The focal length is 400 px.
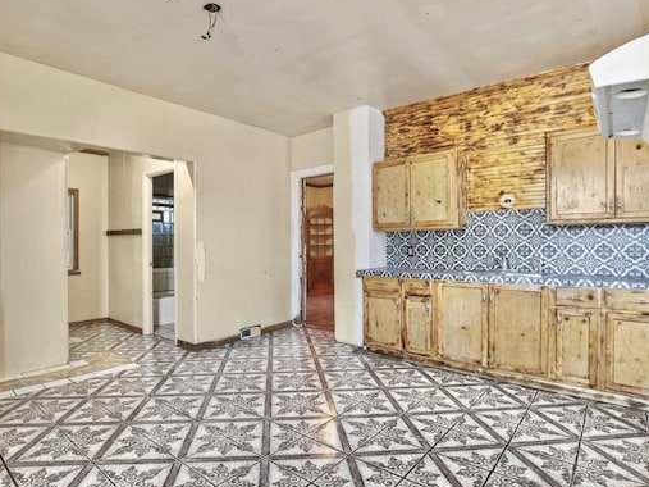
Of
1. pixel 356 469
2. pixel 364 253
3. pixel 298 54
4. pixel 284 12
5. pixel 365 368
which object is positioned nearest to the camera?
pixel 356 469

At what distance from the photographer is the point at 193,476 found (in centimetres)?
200

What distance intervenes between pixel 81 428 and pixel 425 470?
214cm

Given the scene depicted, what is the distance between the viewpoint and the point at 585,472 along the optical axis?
2.17 m

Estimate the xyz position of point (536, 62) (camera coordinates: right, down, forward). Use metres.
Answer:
(1.78, -1.53, 3.50)

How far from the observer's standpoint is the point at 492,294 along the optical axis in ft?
11.8

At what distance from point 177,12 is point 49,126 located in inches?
62.0

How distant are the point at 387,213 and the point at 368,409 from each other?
223 cm

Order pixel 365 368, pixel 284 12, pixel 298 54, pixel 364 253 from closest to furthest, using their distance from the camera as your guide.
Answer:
pixel 284 12 → pixel 298 54 → pixel 365 368 → pixel 364 253

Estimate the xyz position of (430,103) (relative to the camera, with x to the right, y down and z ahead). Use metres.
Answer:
(1.14, -1.53, 4.43)

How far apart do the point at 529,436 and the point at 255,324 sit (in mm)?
3391

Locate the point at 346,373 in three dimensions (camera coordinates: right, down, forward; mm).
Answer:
(191, 1199, 3685)

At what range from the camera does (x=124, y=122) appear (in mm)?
3729

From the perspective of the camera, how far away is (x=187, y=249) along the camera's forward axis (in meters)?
4.60

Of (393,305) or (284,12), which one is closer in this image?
(284,12)

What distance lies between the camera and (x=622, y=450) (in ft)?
7.90

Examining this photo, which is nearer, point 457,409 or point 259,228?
point 457,409

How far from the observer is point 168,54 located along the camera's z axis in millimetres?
3091

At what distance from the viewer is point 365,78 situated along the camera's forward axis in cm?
374

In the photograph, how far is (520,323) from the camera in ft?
11.4

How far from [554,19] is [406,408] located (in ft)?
9.41

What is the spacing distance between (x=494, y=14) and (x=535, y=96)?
4.50ft

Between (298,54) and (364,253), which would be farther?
(364,253)
